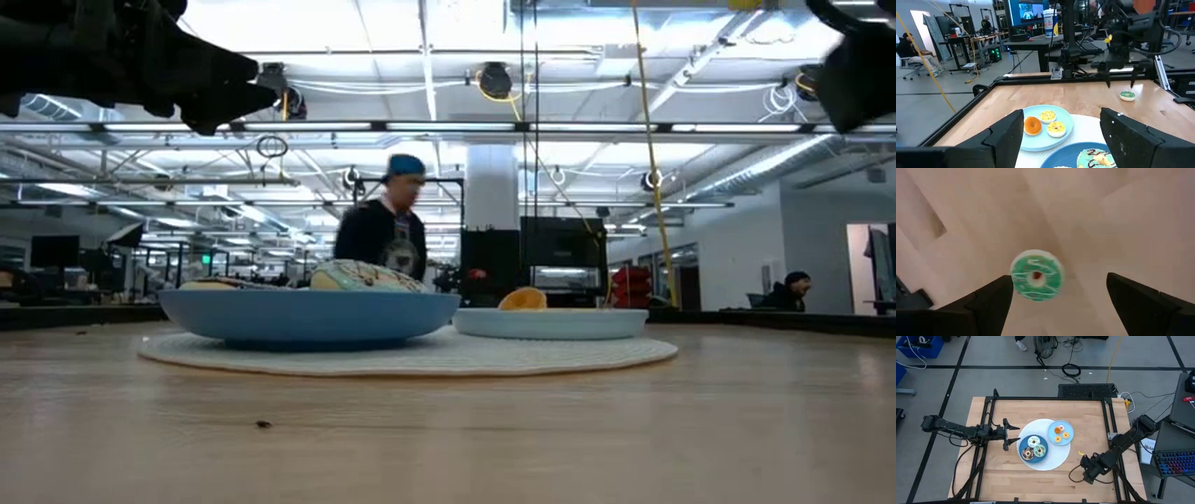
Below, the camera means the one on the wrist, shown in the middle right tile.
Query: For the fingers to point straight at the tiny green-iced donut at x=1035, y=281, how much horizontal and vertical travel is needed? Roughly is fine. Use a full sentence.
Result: Before approaching the tiny green-iced donut at x=1035, y=281, the arm must first move 2 centimetres to the left and 2 centimetres down.
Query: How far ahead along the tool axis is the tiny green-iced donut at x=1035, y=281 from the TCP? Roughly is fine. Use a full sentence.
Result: To be level with the tiny green-iced donut at x=1035, y=281, the gripper must still advance 3 centimetres.
